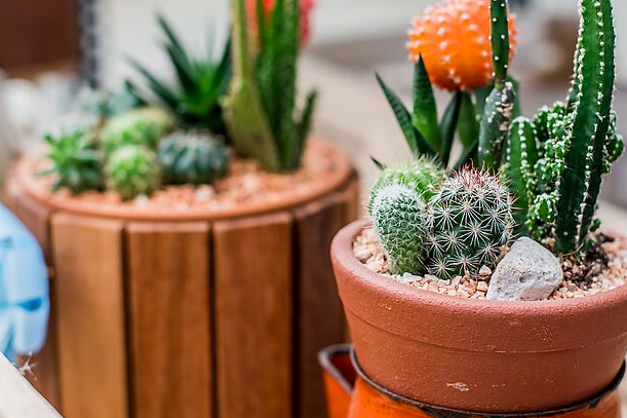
**Question:** Give me the depth of the potted plant at pixel (496, 227). Report lengths in inches. Reply in plain English.
**Answer:** I'd say 35.3 inches.

**Question:** Find the distance between the wooden slatted planter at pixel (191, 309) and the camera. Report lengths in inches. Reply in plain English.
**Answer:** It's about 42.5 inches away.

**Question:** Work out how far the wooden plank at pixel (316, 303) is from the camera's viewpoint. Report lengths in inches. Reply in plain English.
**Answer:** I'd say 44.2 inches.

**Question:** I'd like the real length of the pot rim at pixel (139, 214), please. Report lengths in inches. Reply in plain English.
**Answer:** Somewhere around 9.0 inches.

